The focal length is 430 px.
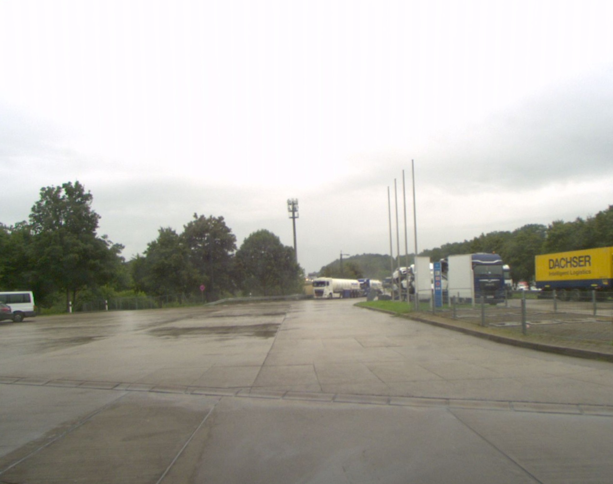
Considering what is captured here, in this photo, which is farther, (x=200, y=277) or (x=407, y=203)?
(x=200, y=277)

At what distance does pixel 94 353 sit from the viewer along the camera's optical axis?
12.0 m

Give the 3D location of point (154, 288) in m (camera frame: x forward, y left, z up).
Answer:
(58.15, 20.38, -6.34)

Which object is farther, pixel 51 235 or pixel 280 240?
pixel 280 240

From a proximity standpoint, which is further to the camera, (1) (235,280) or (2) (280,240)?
(2) (280,240)

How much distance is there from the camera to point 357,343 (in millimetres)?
12461

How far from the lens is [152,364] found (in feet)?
32.2

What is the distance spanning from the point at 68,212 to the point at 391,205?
101 feet

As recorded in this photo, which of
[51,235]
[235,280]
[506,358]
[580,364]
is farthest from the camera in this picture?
[235,280]

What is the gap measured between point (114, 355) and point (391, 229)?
1124 inches

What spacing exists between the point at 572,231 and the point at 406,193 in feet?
119

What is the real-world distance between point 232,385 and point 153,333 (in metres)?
11.7

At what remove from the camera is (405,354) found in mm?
10183

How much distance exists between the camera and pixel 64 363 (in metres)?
10.4

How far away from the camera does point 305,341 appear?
43.5ft

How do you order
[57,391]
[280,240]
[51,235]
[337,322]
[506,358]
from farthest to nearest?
1. [280,240]
2. [51,235]
3. [337,322]
4. [506,358]
5. [57,391]

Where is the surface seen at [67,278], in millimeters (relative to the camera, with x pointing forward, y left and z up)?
(41790, 22983, -3614)

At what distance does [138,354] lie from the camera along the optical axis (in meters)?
11.6

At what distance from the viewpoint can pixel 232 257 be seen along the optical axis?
60.6 metres

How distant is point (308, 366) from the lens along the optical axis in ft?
29.5

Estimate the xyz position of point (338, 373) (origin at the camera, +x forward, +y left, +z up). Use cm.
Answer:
(829, -64, -257)

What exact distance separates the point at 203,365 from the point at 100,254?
129 feet

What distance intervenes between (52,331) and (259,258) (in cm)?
4356
